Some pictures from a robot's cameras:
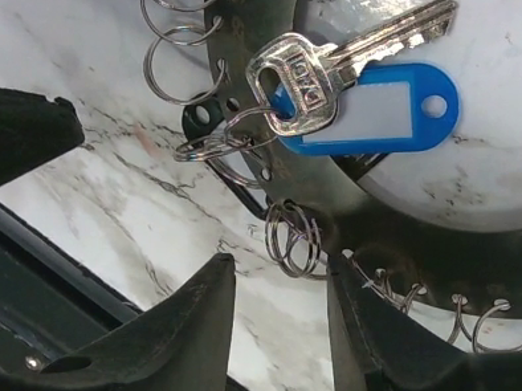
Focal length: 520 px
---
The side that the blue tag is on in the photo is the right.
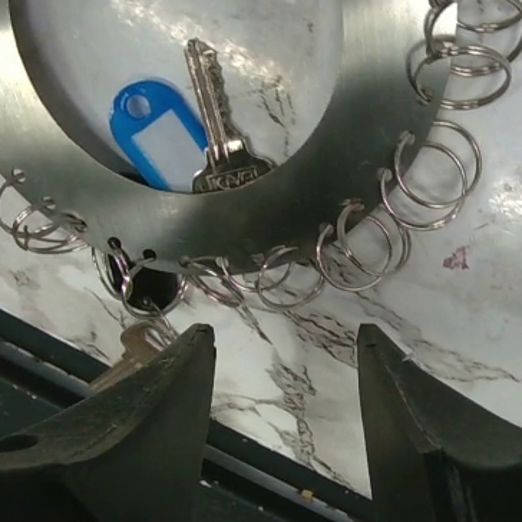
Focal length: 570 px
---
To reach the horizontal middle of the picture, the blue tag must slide right.
